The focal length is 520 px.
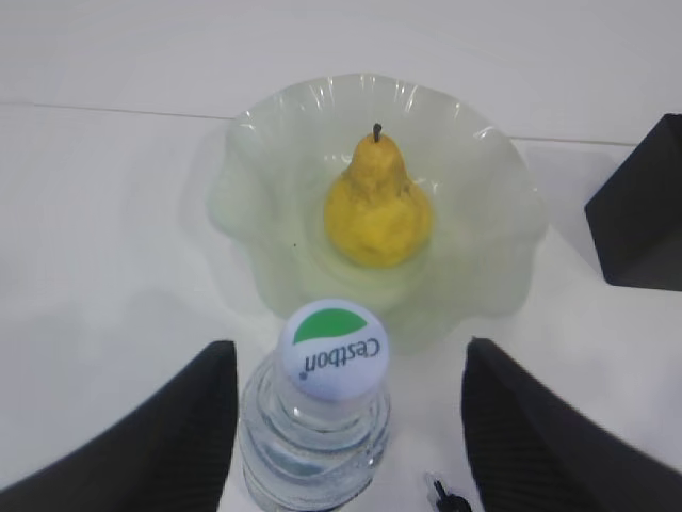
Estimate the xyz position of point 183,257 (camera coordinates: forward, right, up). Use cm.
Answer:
(35.7, -10.7, -1.3)

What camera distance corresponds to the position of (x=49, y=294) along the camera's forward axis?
331mm

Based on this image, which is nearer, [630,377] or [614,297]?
[630,377]

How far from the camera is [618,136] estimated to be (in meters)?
0.482

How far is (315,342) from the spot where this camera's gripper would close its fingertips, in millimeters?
26

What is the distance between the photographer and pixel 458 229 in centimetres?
39.0

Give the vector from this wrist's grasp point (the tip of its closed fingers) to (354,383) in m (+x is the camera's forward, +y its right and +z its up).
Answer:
(0.019, 0.001, -0.007)

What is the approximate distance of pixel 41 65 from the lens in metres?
0.440

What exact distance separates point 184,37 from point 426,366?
36.1 cm

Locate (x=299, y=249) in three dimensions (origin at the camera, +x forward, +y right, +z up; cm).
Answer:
(37.0, -3.0, -0.8)

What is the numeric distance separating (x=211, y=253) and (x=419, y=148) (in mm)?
176

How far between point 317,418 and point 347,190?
202 millimetres

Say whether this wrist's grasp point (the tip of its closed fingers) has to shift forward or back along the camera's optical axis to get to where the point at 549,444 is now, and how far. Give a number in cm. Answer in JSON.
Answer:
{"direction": "back", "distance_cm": 4.3}

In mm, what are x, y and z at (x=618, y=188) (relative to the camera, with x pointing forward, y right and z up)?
(384, 201, 36)

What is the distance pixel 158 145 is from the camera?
409mm

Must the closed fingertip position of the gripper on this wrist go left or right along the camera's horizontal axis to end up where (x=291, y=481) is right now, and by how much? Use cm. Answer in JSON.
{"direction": "left", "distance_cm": 1.9}

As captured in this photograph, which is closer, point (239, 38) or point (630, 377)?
point (630, 377)

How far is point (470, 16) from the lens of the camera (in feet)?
1.824

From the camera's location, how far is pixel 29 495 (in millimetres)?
64

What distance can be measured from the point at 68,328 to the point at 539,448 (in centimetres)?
31.2

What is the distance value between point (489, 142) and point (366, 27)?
0.216 m

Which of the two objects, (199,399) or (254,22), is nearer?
(199,399)

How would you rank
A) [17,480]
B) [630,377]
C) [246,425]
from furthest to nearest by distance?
[630,377] → [17,480] → [246,425]

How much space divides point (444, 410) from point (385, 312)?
2.82 inches

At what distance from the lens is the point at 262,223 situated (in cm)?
34.8

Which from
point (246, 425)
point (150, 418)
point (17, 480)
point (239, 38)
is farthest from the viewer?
point (239, 38)

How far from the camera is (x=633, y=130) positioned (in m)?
0.488
